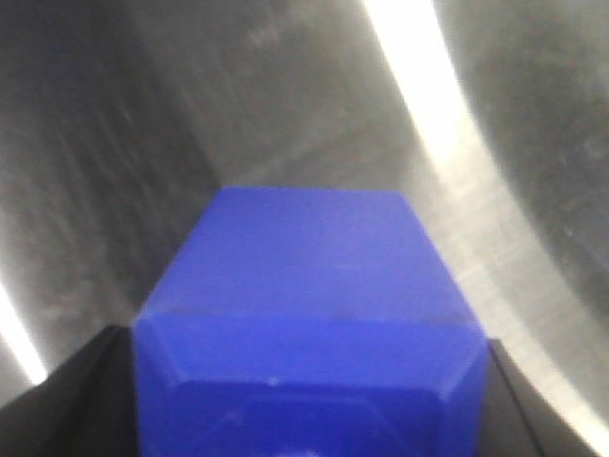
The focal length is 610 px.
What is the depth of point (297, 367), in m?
0.076
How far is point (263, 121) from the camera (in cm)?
22.8
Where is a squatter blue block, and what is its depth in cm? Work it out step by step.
Pixel: (311, 344)
Endpoints: (138, 377), (483, 377)
Span in pixels = 483 - 138 = 345 px
Actual span ~ 4.5 cm
Distance = focal length * actual span / span in pixels = 610 * 4.5 / 345 = 8.0 cm
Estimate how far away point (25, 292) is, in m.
0.230
